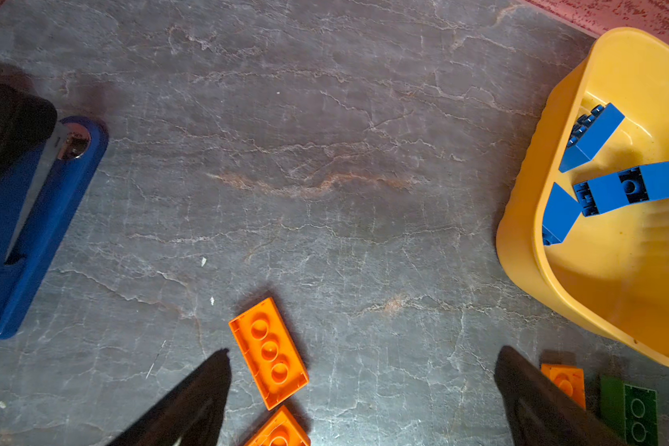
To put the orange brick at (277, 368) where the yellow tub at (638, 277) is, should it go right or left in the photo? Right.
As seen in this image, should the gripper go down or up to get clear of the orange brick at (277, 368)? Up.
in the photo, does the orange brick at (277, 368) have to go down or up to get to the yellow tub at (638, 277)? Up.
